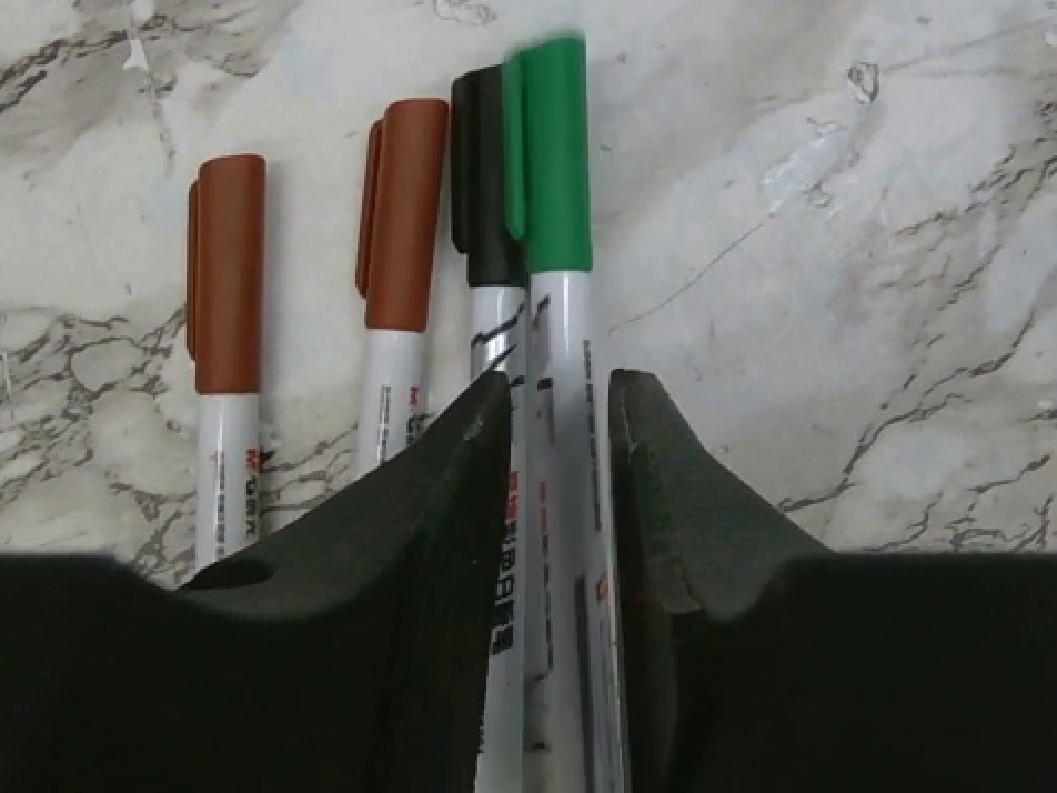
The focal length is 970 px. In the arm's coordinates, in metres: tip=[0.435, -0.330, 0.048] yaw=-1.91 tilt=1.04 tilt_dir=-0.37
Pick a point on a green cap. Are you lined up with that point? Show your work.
Green cap: at (542, 72)
Spot straight below the gripper: (559, 396)
Offset right in the image ≈ -0.004 m
Offset up in the image ≈ 0.056 m
Image right, in the arm's axes = (cos(yaw), sin(yaw)) = (cos(-1.91), sin(-1.91)) = (-0.333, -0.943)
Image up, in the arm's axes = (-sin(yaw), cos(yaw)) = (0.943, -0.333)
Move = offset right × image right + offset up × image up = -0.004 × (-0.333, -0.943) + 0.056 × (0.943, -0.333) = (0.054, -0.015) m
Target = tip + move = (0.435, -0.330) + (0.054, -0.015) = (0.489, -0.345) m
Distance to move = √(0.054² + (-0.015)²) = 0.056 m
Lined up (within 0.02 m)? 0.056 ≥ 0.02, so no
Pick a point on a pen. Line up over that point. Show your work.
Pen: at (407, 136)
Spot straight below the gripper: (559, 396)
Offset right in the image ≈ -0.028 m
Offset up in the image ≈ 0.045 m
Image right, in the arm's axes = (cos(yaw), sin(yaw)) = (cos(-1.91), sin(-1.91)) = (-0.333, -0.943)
Image up, in the arm's axes = (-sin(yaw), cos(yaw)) = (0.943, -0.333)
Move = offset right × image right + offset up × image up = -0.028 × (-0.333, -0.943) + 0.045 × (0.943, -0.333) = (0.052, 0.011) m
Target = tip + move = (0.435, -0.330) + (0.052, 0.011) = (0.487, -0.319) m
Distance to move = √(0.052² + 0.011²) = 0.053 m
Lined up before moving (within 0.02 m)? 0.053 ≥ 0.02, so no
